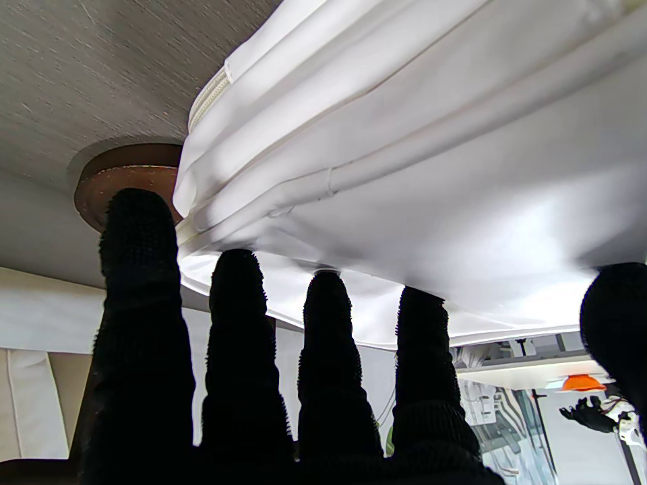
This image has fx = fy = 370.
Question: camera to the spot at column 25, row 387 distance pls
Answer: 33.9 centimeters

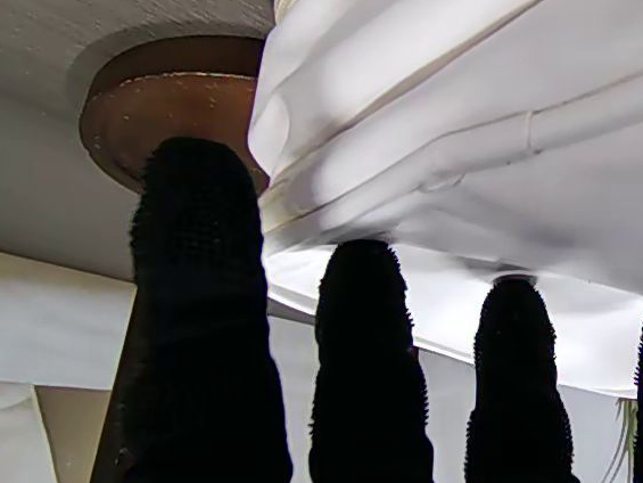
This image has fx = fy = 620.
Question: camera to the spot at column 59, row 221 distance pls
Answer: 36.1 centimeters

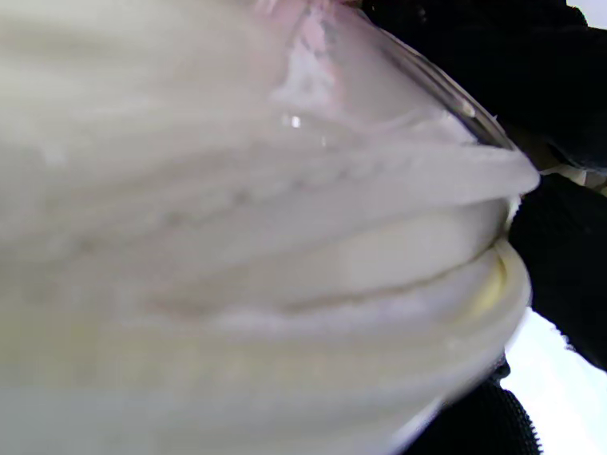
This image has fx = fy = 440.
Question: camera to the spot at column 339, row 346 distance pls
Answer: 6.4 centimeters

